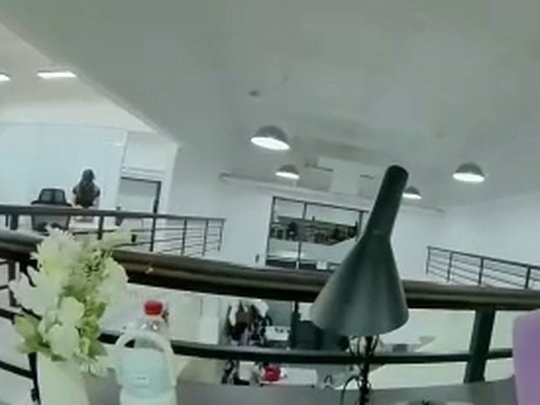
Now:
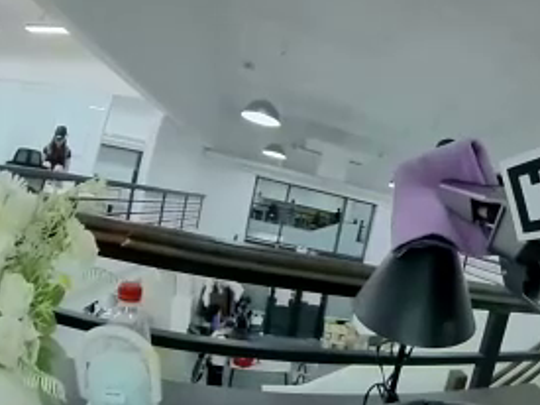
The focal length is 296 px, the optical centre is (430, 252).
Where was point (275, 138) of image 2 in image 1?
[287, 159]
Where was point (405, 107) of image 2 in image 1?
[407, 118]
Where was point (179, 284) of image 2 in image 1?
[206, 305]
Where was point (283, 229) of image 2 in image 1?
[303, 245]
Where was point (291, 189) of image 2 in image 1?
[308, 207]
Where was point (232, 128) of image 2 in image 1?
[245, 153]
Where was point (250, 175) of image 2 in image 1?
[267, 197]
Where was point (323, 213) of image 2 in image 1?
[341, 227]
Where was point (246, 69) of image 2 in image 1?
[251, 97]
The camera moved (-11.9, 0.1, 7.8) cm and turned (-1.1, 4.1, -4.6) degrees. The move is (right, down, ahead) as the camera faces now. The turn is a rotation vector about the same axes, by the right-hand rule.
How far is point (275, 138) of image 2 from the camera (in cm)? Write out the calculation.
In image 1: (287, 159)
Lens distortion: too large to triangulate
Estimated depth ≈ 537.6 cm
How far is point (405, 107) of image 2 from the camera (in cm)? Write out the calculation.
In image 1: (407, 118)
Lens distortion: too large to triangulate
Estimated depth ≈ 450.6 cm
